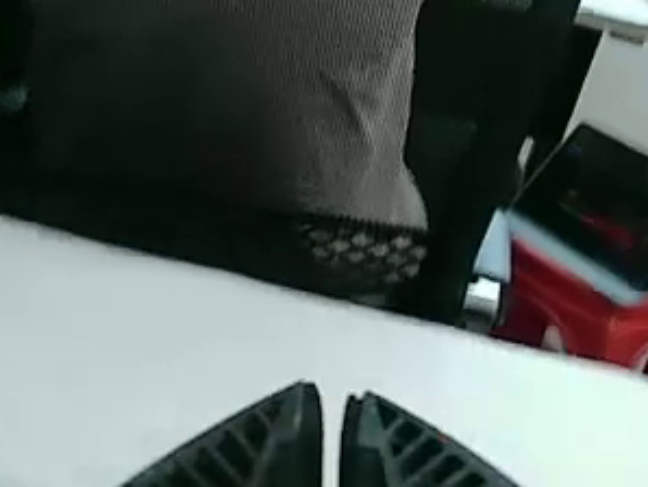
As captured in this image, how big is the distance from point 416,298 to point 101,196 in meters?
0.261

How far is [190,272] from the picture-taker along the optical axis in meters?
0.568

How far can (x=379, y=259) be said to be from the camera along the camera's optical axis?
0.784m

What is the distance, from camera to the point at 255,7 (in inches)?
27.53

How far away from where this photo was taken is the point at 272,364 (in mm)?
511

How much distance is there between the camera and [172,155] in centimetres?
77.6

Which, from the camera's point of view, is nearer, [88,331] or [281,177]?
[88,331]

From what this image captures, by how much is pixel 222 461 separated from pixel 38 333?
1.295 ft

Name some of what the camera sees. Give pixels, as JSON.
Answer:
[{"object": "black mesh chair", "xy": [222, 61]}]

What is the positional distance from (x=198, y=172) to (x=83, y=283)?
25.9 cm

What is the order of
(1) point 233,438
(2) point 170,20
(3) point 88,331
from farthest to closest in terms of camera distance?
(2) point 170,20 → (3) point 88,331 → (1) point 233,438

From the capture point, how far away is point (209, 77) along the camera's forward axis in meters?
0.732

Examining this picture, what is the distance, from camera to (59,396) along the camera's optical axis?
451mm

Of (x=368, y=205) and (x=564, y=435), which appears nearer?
(x=564, y=435)

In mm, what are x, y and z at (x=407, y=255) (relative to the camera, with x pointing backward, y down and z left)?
(-791, 10, -68)

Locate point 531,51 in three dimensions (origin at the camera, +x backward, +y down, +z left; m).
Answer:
(-0.653, -0.129, -0.139)

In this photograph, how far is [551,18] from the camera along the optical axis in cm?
63.4

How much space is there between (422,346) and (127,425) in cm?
18.4
